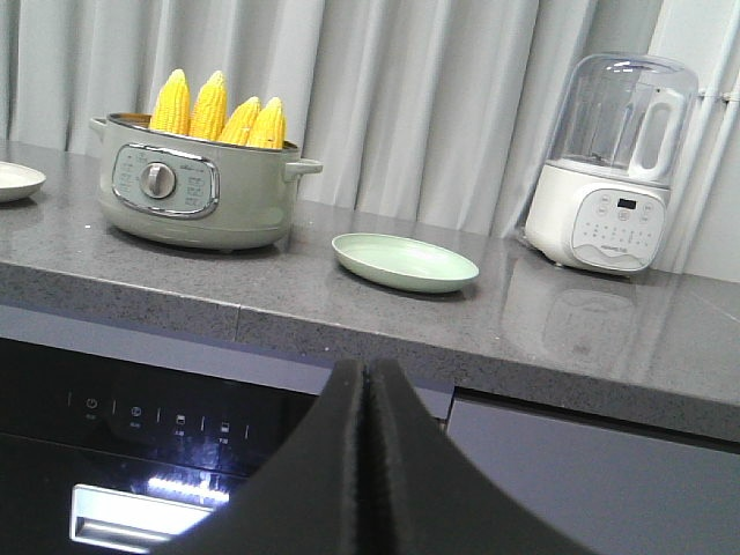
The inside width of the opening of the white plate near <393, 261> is 0.184 meters.
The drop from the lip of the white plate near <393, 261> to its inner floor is 0.024 meters.
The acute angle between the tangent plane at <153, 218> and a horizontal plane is 74°.
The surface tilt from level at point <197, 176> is 81°.
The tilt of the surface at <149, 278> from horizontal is 0°.
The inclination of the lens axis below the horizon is 17°.
